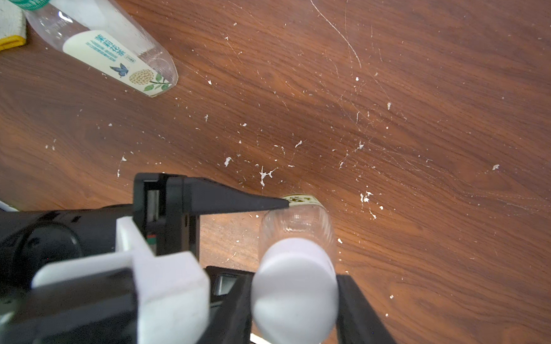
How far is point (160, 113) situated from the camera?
1.068ft

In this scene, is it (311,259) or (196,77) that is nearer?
(311,259)

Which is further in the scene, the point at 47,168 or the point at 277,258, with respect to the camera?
the point at 47,168

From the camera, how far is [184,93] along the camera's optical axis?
12.77 inches

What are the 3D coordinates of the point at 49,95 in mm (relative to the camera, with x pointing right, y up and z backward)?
(-348, 111, -340)

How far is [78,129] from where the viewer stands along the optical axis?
33.3 centimetres

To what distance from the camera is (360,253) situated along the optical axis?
294 millimetres

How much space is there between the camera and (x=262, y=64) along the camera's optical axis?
0.318 metres

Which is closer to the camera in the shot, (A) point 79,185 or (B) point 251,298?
(B) point 251,298

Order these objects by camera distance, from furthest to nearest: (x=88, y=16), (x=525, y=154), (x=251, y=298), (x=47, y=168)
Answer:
1. (x=47, y=168)
2. (x=525, y=154)
3. (x=88, y=16)
4. (x=251, y=298)

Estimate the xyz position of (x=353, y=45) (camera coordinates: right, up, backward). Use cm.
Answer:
(12.0, 18.0, -30.9)

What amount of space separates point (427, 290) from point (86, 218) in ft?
1.260

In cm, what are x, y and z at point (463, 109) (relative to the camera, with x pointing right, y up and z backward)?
(27.7, 8.6, -29.3)

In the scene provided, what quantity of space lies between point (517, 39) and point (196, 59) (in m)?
0.487

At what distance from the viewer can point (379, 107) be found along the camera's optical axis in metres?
0.302

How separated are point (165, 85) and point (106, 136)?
0.119 meters

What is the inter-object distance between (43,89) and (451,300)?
671 millimetres

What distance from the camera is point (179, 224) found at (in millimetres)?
134

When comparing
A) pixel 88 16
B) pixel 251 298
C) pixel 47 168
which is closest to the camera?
pixel 251 298

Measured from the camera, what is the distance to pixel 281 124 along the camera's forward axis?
311 millimetres

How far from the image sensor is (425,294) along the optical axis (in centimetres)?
28.5

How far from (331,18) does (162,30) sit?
26.4cm

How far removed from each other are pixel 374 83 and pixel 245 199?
27.0 centimetres
